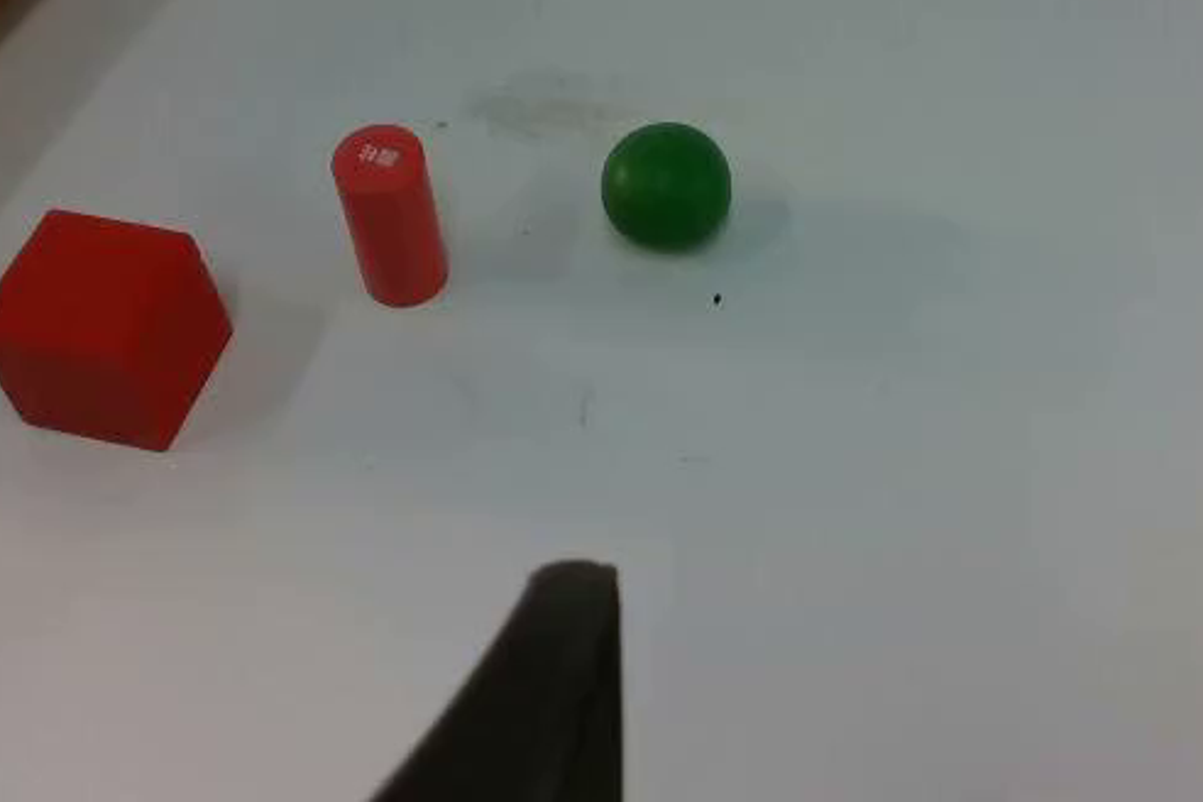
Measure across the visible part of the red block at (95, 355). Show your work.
Actual size: about 6.4 cm
Edges: (80, 433), (122, 224)
Size in the image = sqrt((122 - 80)^2 + (433 - 224)^2) = 213 px
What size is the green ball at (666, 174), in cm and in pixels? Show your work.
Actual size: about 4.2 cm
Edges: (666, 123), (666, 250)
Size in the image = 250 - 123 = 127 px
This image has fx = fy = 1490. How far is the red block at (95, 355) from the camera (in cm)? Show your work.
Depth = focal length * actual size / size in the image = 1490 * 6.4 / 213 = 44.8 cm
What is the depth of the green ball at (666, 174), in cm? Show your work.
Depth = focal length * actual size / size in the image = 1490 * 4.2 / 127 = 49.3 cm
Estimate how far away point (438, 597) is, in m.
0.422
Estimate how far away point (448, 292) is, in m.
0.494
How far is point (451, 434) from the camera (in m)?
0.457
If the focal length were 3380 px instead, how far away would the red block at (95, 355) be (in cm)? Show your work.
Depth = focal length * actual size / size in the image = 3380 * 6.4 / 213 = 101.6 cm
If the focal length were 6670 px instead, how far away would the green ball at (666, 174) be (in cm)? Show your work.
Depth = focal length * actual size / size in the image = 6670 * 4.2 / 127 = 220.6 cm
